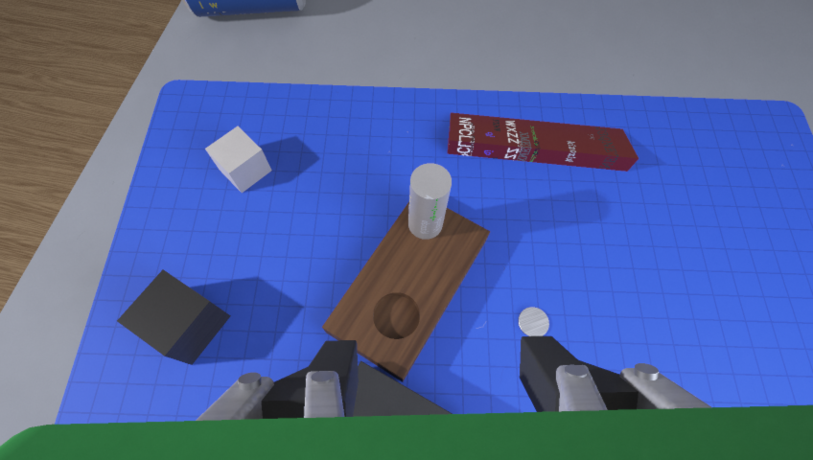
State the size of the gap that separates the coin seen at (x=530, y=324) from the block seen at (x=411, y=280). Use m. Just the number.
0.050
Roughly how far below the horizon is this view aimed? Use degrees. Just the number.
66
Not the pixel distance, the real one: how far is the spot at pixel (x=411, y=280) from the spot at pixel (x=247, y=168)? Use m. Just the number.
0.162
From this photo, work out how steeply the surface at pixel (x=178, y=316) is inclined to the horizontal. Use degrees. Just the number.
0
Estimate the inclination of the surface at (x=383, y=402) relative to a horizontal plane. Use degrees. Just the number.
0
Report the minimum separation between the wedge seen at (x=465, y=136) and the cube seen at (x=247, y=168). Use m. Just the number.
0.154
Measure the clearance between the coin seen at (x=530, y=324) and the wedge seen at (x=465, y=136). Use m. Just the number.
0.132
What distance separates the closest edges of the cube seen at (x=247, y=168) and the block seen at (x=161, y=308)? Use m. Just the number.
0.087
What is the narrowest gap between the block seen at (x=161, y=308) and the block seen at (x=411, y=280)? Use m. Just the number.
0.073
